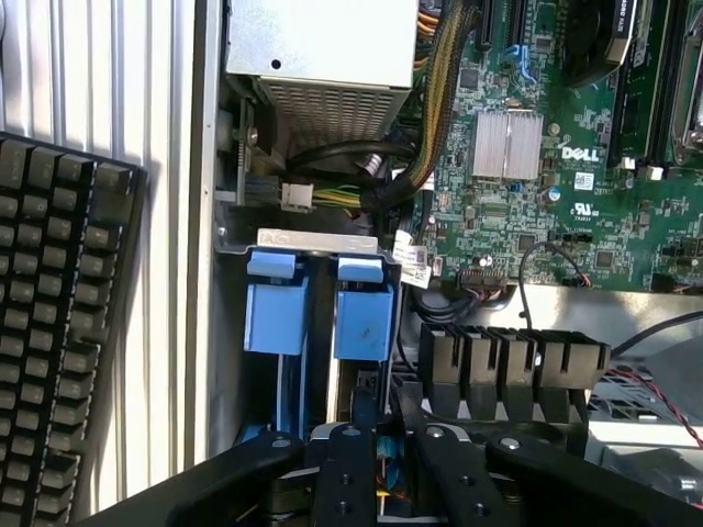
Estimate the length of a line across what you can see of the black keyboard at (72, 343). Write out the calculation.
Physical size ≈ 25.1 cm
Endpoints: (72, 152), (72, 501)
Size in the image = 501 - 152 = 349 px
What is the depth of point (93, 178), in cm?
28.2
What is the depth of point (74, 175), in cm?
27.3
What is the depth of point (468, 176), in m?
0.296
